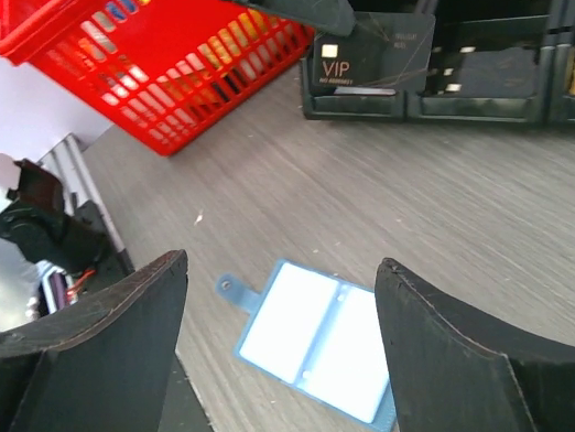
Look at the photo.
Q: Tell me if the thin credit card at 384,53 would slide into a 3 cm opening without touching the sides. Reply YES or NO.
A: NO
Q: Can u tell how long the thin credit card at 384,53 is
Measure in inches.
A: 3.4 in
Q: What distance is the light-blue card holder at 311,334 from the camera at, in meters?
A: 0.374 m
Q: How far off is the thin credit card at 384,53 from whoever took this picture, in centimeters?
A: 32.8 cm
